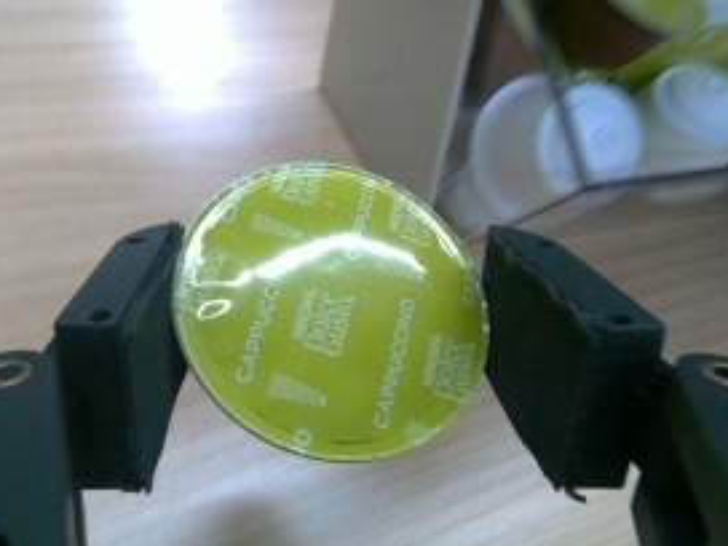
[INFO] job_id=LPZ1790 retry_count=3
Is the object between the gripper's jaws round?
Yes, it is round.
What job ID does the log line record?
The log line records the job ID LPZ1790.
quick q: point x=143, y=448 under 1.9 inches from the cam? Return a boolean.
false
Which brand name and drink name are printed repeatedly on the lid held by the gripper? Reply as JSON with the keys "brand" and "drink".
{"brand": "Nescafé Dolce Gusto", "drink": "Cappuccino"}
Depth to point x=440, y=137, please. Give it in inches. A rough figure will do. Reply in plain English.
It's 9 inches away.
Give me the depth of the coffee capsule located at x=330, y=311. Give it in inches. A rough figure will do. Reply in plain English.
Maybe 4 inches.
need distance point x=429, y=472 to point x=440, y=137
Give it in inches. A rough figure will do. Reply in plain English.
Approximately 5 inches.
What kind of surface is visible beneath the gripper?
It is a light surface with a wood-grain look.
